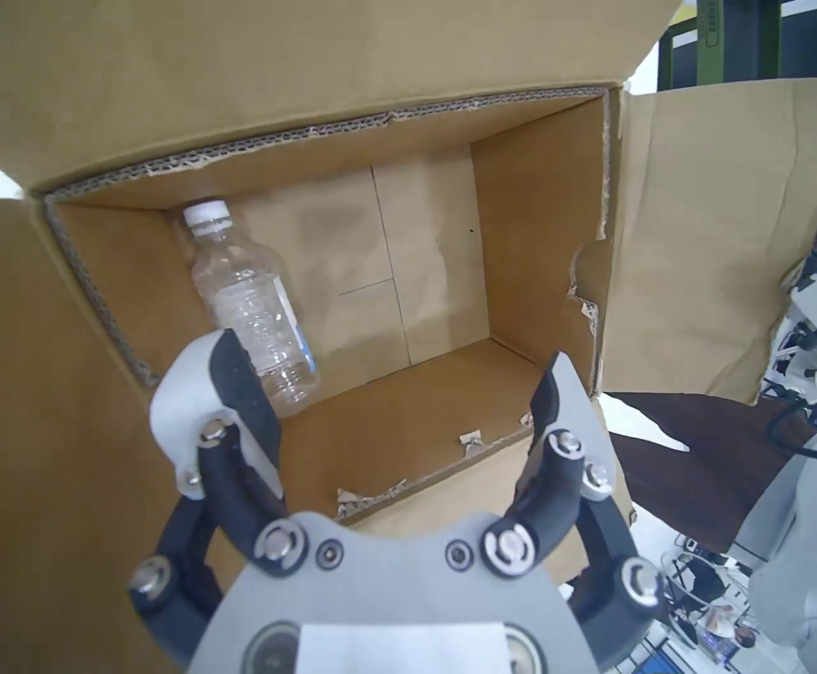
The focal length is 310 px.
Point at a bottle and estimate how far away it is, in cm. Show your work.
Position in the image: (237, 279)
Edge pixels: (214, 320), (286, 293)
Apparent size = √((286 - 214)² + (320 - 293)²) = 77 px
Actual size ≈ 6.1 cm
Depth = focal length · actual size / apparent size = 310 · 6.1 / 77 = 24.6 cm
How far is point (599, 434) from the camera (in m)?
0.091
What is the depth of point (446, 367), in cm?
34.9
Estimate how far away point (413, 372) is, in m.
0.352
